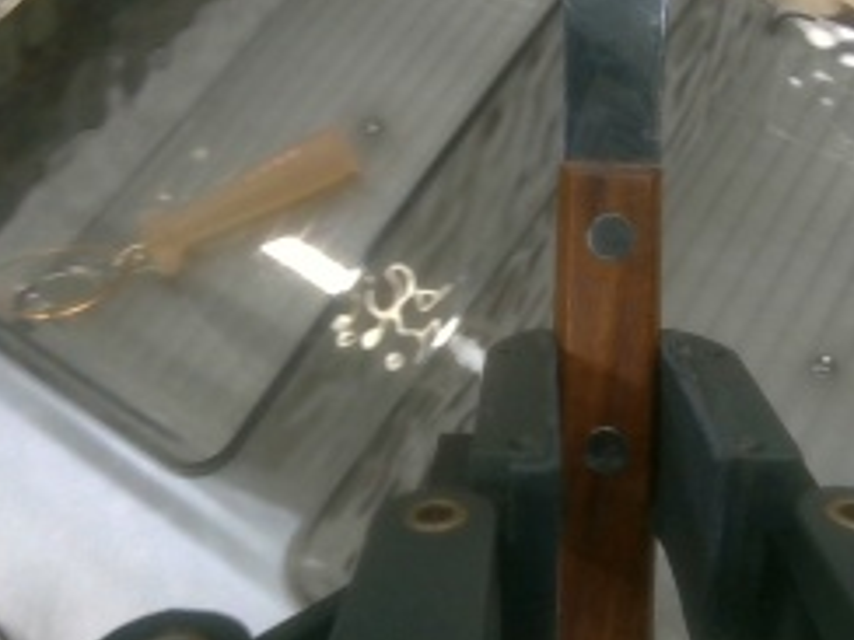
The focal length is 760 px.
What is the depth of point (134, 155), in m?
0.287
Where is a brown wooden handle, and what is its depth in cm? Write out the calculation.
Position in the image: (313, 166)
Edge pixels: (149, 251), (353, 149)
Size in pixels = sqrt((353 - 149)^2 + (251 - 149)^2) = 228 px
True size: about 7.8 cm
Depth = focal length * true size / size in pixels = 760 * 7.8 / 228 = 26.0 cm
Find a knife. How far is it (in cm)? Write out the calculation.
Position in the image: (607, 232)
Edge pixels: (557, 338), (655, 340)
Size in pixels = sqrt((655 - 557)^2 + (340 - 338)^2) = 98 px
True size: about 1.1 cm
Depth = focal length * true size / size in pixels = 760 * 1.1 / 98 = 8.5 cm
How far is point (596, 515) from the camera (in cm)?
8.6
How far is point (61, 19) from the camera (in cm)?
23.9
